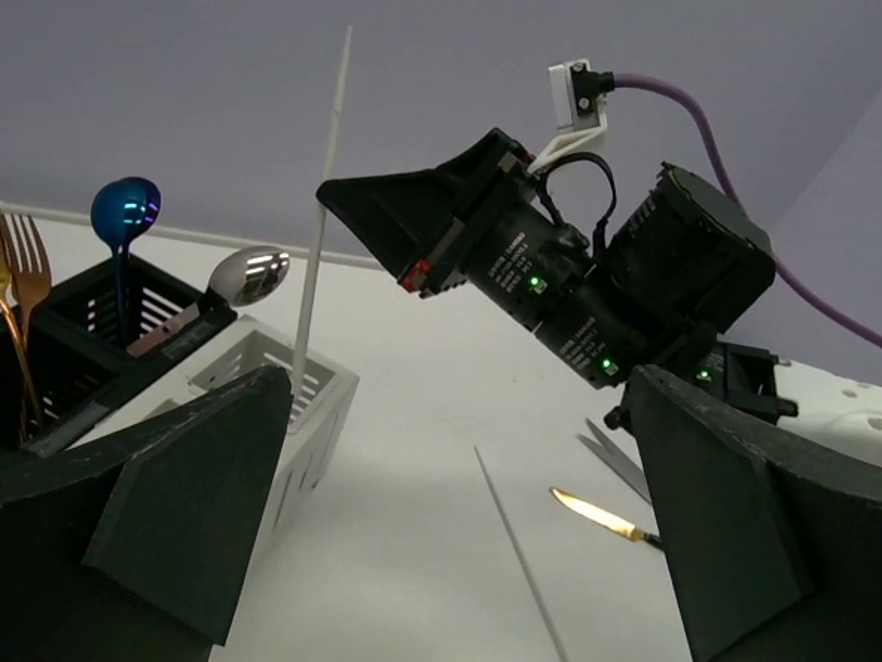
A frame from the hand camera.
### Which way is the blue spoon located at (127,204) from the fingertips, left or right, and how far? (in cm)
left by 26.3 cm

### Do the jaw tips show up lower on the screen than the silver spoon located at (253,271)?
yep

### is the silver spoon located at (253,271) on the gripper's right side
nope

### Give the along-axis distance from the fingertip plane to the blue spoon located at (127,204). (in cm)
26.2 cm

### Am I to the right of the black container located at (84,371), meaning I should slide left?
yep

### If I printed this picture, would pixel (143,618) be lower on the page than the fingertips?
yep

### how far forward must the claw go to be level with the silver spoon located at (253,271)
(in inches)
9.1 in

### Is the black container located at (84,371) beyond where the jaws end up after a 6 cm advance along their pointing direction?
yep

